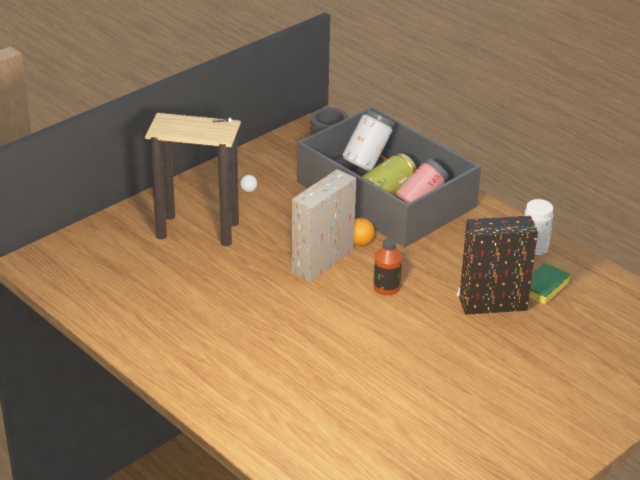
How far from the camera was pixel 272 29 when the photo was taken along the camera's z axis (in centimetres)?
610.9

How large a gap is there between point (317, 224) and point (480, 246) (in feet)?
1.231

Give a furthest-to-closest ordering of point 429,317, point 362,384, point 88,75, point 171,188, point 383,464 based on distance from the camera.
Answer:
point 88,75 → point 171,188 → point 429,317 → point 362,384 → point 383,464

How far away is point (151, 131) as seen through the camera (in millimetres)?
3138

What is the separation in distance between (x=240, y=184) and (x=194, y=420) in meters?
0.832

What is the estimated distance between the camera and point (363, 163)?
131.82 inches

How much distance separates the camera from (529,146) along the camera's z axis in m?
5.348

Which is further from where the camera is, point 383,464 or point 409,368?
point 409,368

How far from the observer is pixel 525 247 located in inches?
117.32

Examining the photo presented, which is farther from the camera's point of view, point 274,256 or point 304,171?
point 304,171

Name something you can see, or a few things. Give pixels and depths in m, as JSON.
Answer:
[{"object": "jar", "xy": [422, 181], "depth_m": 3.327}, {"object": "box", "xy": [323, 225], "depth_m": 3.107}]

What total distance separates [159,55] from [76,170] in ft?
8.851

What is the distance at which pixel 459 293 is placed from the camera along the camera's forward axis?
3113 mm

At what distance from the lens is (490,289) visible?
9.965 feet

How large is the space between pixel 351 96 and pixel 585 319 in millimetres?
2725

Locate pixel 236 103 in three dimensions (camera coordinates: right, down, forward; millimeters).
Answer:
(-216, -354, 3562)

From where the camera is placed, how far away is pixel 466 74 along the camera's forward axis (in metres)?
5.806

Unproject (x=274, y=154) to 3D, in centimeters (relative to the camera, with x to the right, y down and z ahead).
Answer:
(-11.9, -22.4, 360.0)
